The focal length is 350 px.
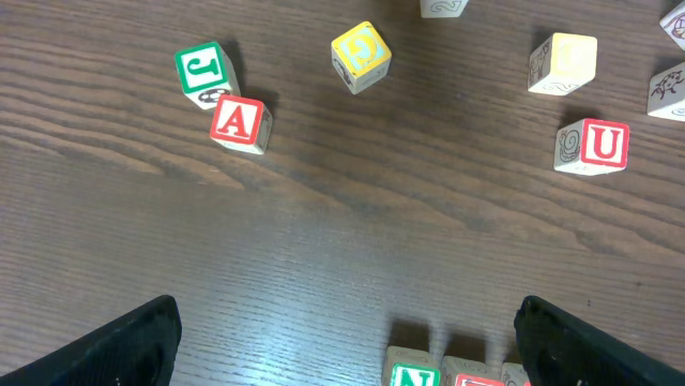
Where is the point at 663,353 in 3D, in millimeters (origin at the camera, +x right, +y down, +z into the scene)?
(221, 111, 240)

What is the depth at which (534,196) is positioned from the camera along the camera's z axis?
0.249 meters

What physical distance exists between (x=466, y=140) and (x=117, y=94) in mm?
260

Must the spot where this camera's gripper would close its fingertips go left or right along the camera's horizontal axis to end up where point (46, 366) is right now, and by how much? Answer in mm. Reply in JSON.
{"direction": "left", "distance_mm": 52}

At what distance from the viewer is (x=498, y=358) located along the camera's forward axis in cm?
24.1

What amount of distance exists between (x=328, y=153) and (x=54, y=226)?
0.205 metres

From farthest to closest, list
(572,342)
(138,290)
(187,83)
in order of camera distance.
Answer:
1. (138,290)
2. (187,83)
3. (572,342)

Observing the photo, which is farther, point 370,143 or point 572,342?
point 370,143

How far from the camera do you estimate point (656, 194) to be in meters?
0.249

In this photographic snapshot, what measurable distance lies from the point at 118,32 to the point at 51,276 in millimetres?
185

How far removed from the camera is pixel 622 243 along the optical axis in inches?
9.70

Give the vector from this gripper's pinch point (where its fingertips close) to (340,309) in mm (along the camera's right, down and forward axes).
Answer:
(-2, 47, 148)

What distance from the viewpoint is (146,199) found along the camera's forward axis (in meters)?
0.250

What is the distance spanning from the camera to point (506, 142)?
0.829 ft

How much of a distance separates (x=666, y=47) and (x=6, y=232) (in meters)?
0.504

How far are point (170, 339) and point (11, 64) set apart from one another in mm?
296

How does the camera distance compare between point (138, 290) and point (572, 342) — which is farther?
point (138, 290)

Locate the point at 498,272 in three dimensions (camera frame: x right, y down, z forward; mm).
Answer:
(108, 56, 245)

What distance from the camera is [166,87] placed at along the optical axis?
257mm

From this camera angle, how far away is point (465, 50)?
25.8 cm

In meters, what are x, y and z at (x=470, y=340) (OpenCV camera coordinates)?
(0.087, 0.102, 0.242)

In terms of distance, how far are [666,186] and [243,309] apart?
1.040ft

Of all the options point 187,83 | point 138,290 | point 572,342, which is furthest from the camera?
point 138,290

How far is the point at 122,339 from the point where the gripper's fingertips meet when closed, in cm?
5.2

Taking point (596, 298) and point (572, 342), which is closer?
point (572, 342)

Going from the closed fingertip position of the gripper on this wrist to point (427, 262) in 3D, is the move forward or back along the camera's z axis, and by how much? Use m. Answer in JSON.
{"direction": "forward", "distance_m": 0.151}

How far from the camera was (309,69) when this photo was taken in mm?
257
